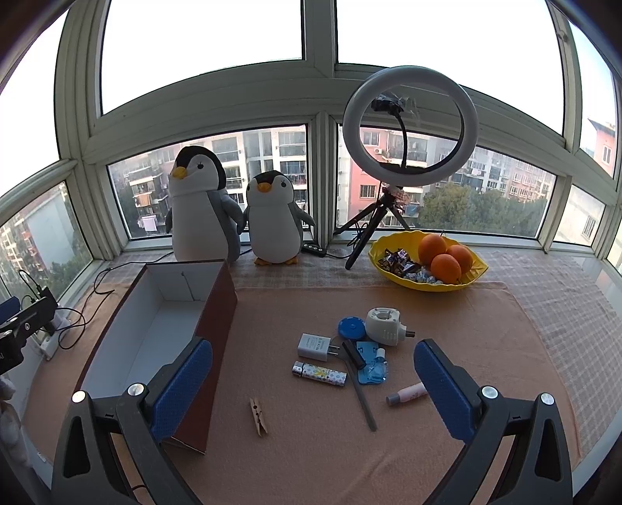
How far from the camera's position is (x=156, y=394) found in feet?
0.208

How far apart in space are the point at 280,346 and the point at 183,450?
0.237 meters

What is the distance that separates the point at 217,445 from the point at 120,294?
1.550ft

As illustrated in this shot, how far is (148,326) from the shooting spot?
0.399 meters

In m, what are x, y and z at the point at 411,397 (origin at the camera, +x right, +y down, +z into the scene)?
(0.142, 0.181, 0.285)

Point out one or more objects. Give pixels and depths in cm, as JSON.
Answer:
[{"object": "counter", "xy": [446, 310], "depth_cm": 43.0}, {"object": "blue blister pack", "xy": [374, 365], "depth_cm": 32.7}, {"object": "round blue lid", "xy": [350, 328], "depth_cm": 39.7}, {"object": "patterned lighter-shaped stick", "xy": [319, 373], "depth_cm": 33.2}, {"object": "long grey bar", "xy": [359, 388], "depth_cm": 31.5}, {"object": "small pink tube", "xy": [406, 394], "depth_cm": 28.7}]

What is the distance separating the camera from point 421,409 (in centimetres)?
28.0

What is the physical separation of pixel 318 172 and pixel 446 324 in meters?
0.420

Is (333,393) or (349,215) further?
(349,215)

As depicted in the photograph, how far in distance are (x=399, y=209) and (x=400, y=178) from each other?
9.5cm

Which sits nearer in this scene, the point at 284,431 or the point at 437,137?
the point at 284,431

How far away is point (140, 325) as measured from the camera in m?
0.371

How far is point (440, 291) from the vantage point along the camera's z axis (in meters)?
0.433

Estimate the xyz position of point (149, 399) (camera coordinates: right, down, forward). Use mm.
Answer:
(-56, 45, 60)

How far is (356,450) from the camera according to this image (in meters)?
0.243

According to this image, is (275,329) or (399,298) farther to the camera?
(399,298)

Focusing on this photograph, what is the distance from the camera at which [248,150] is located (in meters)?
0.527

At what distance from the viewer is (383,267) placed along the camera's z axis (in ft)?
1.644
